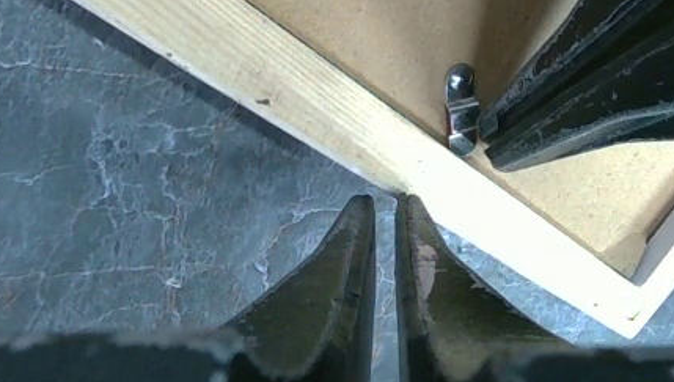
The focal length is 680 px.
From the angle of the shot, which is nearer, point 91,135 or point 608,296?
point 91,135

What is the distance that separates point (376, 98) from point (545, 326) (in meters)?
0.123

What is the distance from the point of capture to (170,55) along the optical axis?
11.3 centimetres

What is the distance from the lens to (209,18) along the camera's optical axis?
11.3cm

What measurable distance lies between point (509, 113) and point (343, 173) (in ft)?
0.144

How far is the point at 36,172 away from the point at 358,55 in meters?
0.066

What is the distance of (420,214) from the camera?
0.128 m

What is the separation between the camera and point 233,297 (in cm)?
16.8

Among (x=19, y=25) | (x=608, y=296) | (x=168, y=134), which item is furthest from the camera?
(x=608, y=296)

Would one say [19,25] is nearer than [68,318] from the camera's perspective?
Yes

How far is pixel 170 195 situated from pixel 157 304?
0.090ft

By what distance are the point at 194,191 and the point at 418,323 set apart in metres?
0.081

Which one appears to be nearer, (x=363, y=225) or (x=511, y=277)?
(x=363, y=225)

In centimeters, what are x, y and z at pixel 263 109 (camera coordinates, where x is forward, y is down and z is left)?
(12.4, -1.5, 1.3)

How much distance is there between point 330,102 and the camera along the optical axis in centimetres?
12.9

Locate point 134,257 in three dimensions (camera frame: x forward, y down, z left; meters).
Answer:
(0.152, 0.014, 0.043)

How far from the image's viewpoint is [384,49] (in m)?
0.139

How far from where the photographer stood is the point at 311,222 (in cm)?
16.6

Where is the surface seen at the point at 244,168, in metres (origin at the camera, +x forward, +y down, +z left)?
(0.152, -0.005, 0.020)

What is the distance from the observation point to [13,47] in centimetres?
12.3

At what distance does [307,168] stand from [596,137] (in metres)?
0.065

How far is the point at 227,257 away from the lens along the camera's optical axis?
0.530 ft

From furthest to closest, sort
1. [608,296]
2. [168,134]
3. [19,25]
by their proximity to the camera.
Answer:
1. [608,296]
2. [168,134]
3. [19,25]
